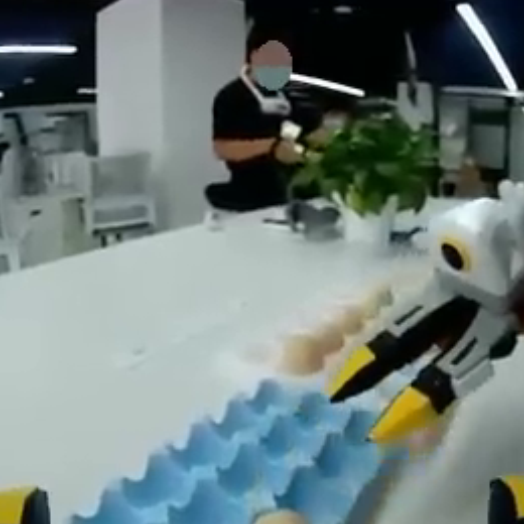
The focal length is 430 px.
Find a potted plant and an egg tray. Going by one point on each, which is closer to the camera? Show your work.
Potted plant: pixel (375, 166), depth ≈ 90.4 cm
Egg tray: pixel (285, 448), depth ≈ 31.3 cm
Depths: 31.3 < 90.4
Closer: egg tray
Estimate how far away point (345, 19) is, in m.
4.236
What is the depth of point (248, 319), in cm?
61.3
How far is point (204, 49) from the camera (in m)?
3.338
